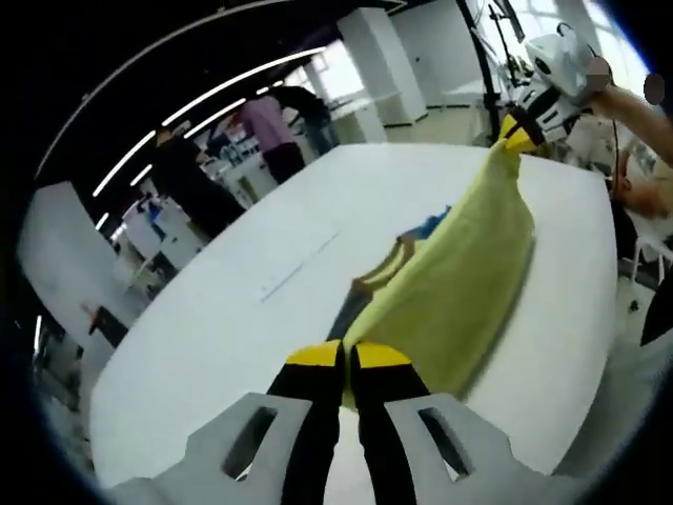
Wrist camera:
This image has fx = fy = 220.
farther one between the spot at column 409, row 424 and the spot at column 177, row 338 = spot at column 177, row 338
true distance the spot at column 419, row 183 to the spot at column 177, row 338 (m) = 0.804
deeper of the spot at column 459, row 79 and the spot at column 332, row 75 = spot at column 332, row 75
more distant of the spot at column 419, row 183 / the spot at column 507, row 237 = spot at column 419, row 183
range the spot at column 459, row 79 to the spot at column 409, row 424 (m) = 4.939
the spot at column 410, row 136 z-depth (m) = 3.128
